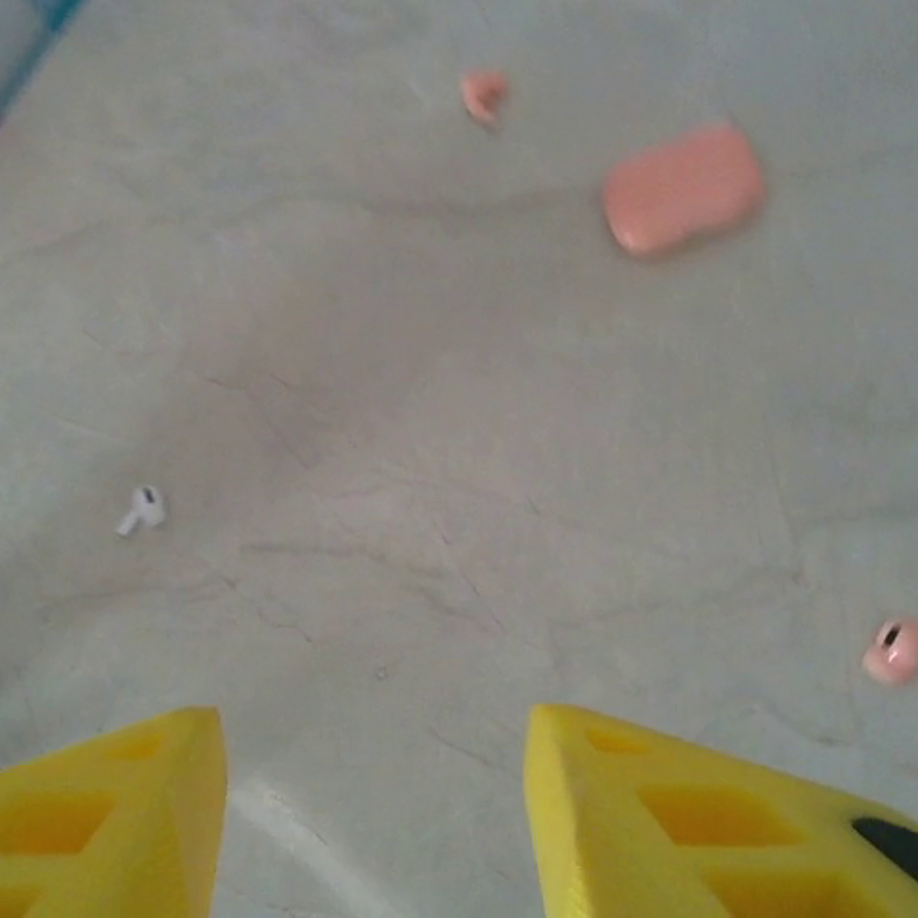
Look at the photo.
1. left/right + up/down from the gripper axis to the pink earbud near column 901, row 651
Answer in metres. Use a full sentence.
To line the gripper up with the pink earbud near column 901, row 651 in its own frame, it should move 0.171 metres to the right and 0.087 metres down.
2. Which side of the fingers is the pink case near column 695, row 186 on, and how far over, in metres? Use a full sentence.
The lateral offset of the pink case near column 695, row 186 from the gripper fingertips is 0.133 metres to the right.
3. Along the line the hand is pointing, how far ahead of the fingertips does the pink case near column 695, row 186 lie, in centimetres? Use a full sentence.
Ignoring sideways offset, the pink case near column 695, row 186 is ahead of the fingertips along the gripper's axis by 25.5 centimetres.
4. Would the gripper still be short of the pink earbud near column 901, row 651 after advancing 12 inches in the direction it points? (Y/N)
N
